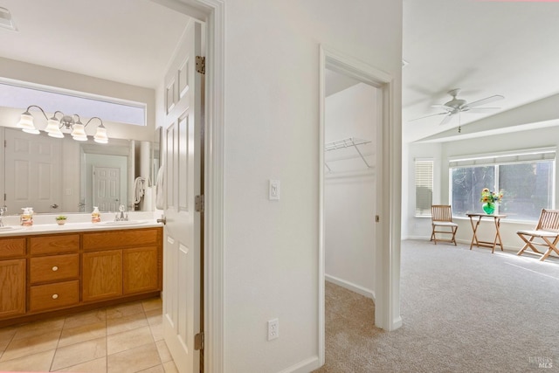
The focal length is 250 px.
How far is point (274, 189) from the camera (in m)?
1.492
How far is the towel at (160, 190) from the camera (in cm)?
202.3
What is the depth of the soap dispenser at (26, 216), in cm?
250.2
